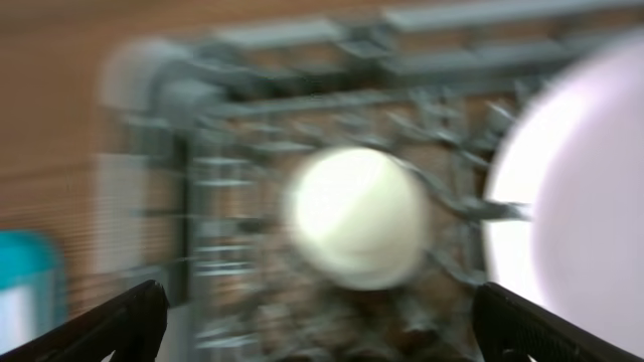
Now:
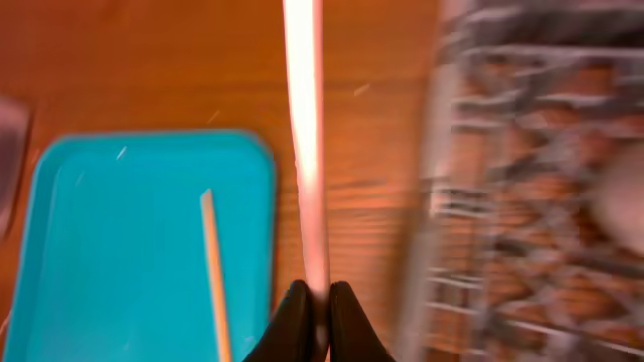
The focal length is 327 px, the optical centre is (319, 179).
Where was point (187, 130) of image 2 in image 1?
out of view
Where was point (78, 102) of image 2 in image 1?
out of view
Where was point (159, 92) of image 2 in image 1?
out of view
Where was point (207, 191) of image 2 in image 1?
out of view
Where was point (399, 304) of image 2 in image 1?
out of view
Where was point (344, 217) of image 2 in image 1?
hidden
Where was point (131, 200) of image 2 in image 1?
out of view
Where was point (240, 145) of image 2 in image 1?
[17, 241]
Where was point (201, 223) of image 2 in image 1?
out of view
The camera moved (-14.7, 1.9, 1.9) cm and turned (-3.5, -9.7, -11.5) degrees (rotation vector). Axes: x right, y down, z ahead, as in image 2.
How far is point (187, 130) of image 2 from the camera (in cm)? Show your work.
In image 1: out of view, so can't triangulate
Estimated depth ~ 34.6 cm
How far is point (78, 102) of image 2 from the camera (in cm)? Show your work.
In image 1: out of view, so can't triangulate
Estimated depth ~ 39.5 cm
